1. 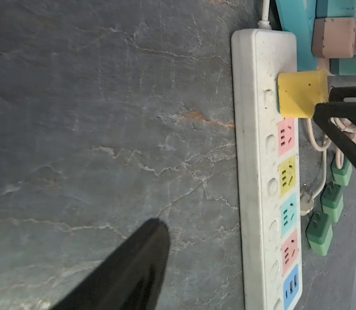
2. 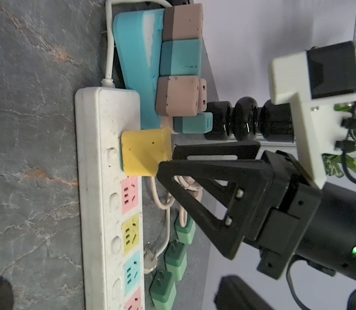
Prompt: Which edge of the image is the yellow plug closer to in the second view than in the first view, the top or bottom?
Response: Bottom.

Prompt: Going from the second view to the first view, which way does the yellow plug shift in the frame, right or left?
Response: Right.

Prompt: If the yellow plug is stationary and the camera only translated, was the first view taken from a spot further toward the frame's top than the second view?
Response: No.

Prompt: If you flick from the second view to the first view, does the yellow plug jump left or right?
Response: Right.

